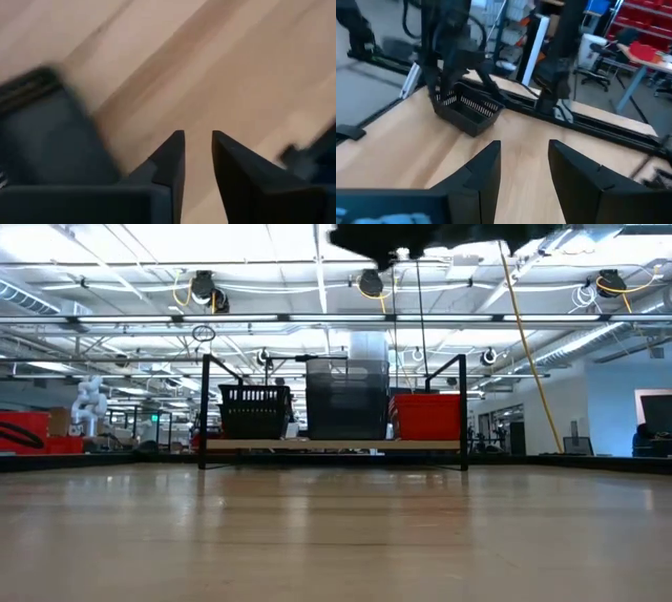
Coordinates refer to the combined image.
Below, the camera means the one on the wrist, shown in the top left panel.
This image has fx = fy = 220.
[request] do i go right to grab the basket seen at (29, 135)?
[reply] No.
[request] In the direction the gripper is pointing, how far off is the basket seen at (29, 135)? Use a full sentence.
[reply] The gripper's remaining advance to be level with the basket seen at (29, 135) is 7.3 cm.
